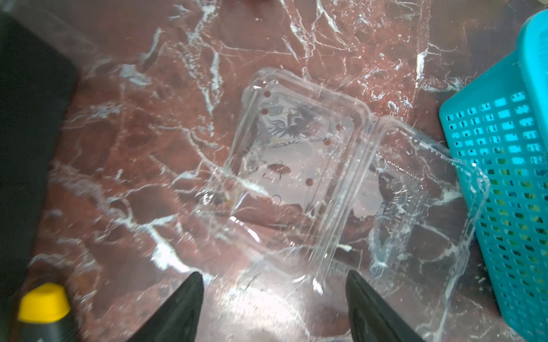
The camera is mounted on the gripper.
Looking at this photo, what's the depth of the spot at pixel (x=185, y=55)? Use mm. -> 214
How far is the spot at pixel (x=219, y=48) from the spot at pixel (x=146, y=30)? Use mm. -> 79
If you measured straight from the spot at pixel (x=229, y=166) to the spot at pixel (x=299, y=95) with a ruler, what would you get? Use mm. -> 115
